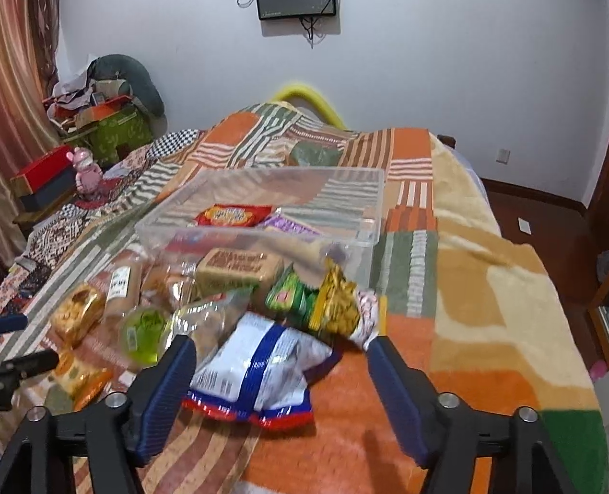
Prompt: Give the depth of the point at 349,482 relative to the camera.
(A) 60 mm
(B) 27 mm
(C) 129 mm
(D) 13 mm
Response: C

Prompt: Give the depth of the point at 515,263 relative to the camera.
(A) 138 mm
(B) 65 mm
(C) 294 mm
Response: C

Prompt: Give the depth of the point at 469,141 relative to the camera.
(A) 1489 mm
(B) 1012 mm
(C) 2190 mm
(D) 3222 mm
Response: A

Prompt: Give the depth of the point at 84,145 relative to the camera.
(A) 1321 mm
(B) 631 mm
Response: A

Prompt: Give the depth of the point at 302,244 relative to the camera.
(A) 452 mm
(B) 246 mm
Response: B

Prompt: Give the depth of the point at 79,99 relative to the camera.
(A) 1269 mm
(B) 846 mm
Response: A

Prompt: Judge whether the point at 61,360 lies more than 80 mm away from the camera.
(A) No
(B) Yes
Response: B

